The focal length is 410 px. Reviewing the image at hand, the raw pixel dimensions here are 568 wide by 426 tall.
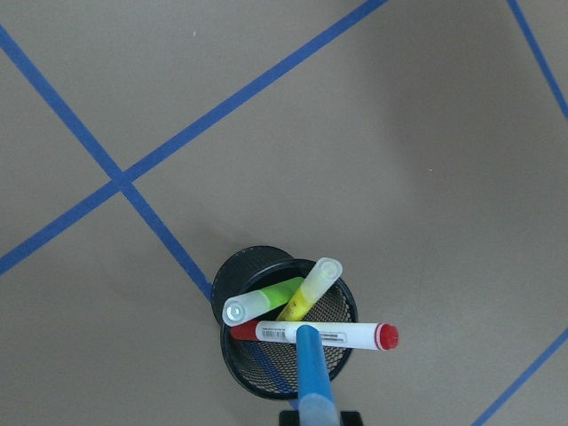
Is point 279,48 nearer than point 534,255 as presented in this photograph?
Yes

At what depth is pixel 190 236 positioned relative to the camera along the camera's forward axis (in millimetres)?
329

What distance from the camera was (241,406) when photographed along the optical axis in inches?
13.77

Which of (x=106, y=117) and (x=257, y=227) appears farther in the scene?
(x=257, y=227)

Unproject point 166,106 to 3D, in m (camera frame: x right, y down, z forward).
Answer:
(-0.092, -0.082, 0.319)

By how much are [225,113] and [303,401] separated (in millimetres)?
236

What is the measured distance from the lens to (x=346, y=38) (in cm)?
35.6

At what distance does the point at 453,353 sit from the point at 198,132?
319mm

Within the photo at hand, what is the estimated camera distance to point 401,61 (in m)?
0.371

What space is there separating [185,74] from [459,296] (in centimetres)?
32.4

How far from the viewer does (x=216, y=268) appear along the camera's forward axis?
337 millimetres

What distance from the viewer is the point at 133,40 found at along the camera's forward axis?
31.0 centimetres

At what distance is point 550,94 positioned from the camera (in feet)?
1.369

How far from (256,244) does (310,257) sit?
0.050m

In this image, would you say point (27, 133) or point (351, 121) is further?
point (351, 121)

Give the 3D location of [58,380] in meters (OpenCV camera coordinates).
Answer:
(-0.171, 0.128, 0.310)

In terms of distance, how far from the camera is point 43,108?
296 millimetres

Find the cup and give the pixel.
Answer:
[241, 367]
